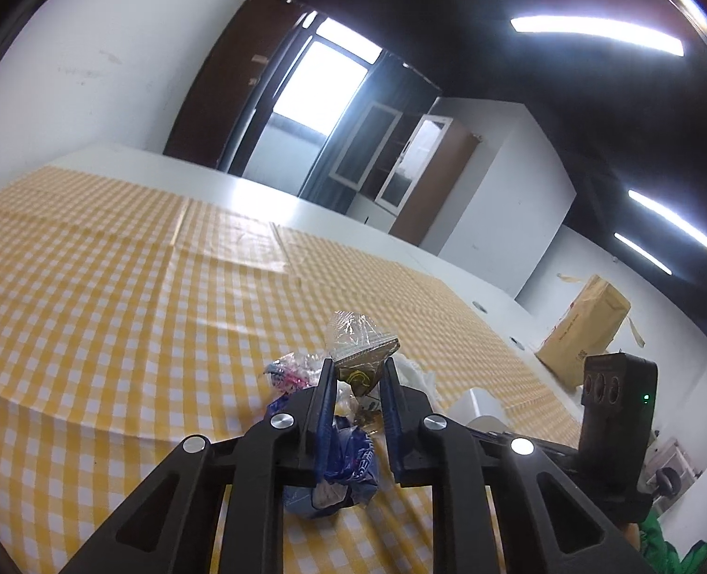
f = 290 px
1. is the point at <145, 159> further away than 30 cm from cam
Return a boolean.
True
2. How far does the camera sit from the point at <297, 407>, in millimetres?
It's 87 mm away.
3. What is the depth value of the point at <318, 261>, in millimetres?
It's about 547 mm away.
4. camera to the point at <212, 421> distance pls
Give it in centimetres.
The point at <212, 421> sits about 17.1 cm away.
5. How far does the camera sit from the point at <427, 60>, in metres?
Its depth is about 2.487 m.
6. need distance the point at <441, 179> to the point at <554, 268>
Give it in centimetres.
Roughly 305.4 cm.
